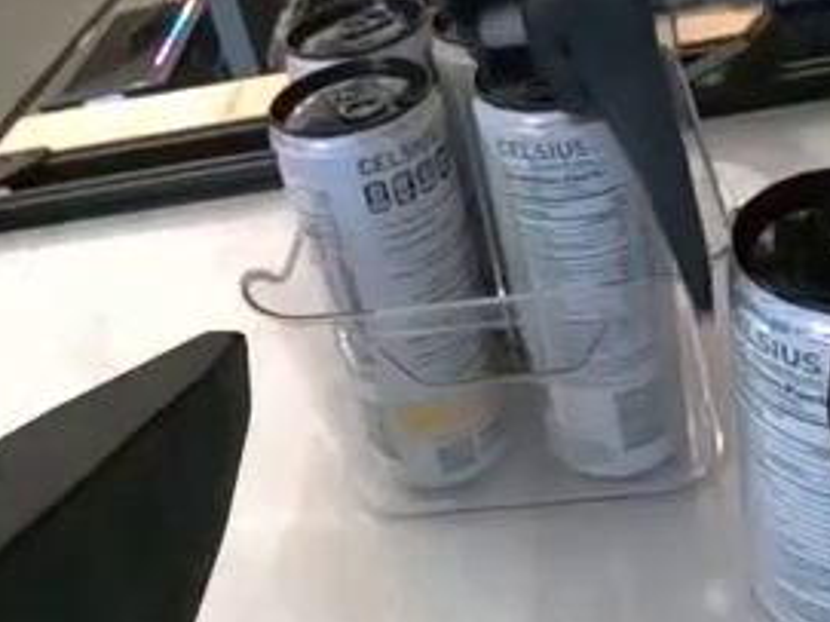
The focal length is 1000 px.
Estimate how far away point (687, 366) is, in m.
0.357
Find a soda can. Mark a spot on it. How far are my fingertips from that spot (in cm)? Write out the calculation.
Where the fingertips would meet: at (555, 381), depth ≈ 11.0 cm
Soda can: at (365, 151), depth ≈ 31.1 cm
Forward = object depth − fingertip depth = 31.1 − 11.0 = 20.1 cm
Right of the fingertips ≈ -4.1 cm
Down from the fingertips ≈ -3.6 cm
Distance = √(forward² + right² + down²) = √(20.1² + (-4.1)² + (-3.6)²) = 20.8 cm
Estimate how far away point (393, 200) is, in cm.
31.9
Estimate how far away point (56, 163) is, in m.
0.698
